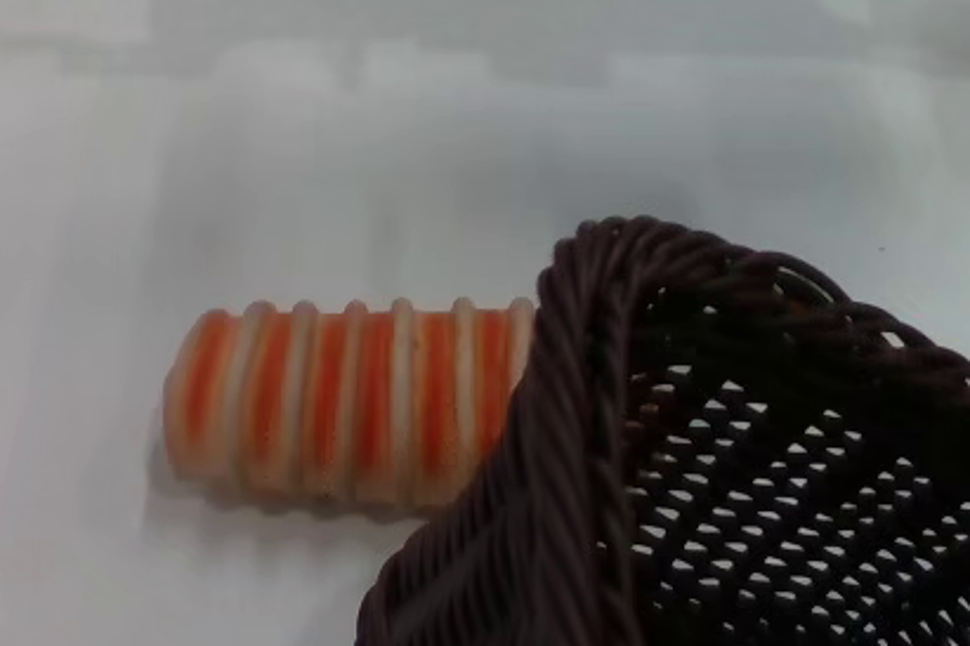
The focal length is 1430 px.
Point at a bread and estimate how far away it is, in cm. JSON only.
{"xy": [333, 397], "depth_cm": 45.0}
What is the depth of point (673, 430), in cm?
39.6
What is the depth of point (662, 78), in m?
0.605
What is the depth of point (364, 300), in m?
0.531
